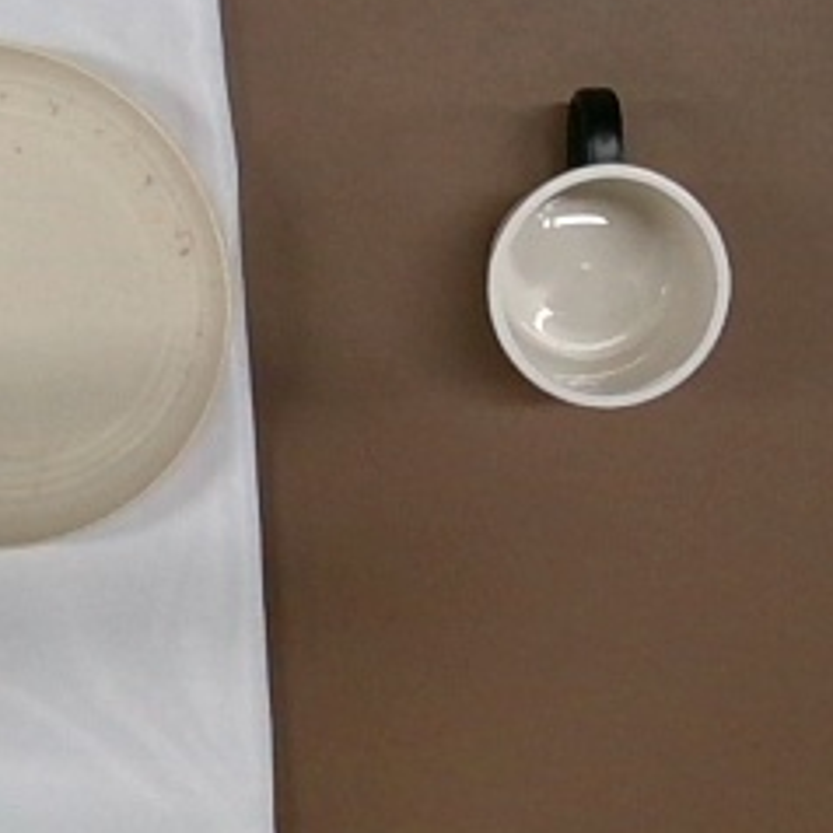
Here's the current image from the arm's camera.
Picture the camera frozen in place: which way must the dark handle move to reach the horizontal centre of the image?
Left
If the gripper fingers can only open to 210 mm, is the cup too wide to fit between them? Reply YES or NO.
NO
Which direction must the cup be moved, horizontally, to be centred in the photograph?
Left
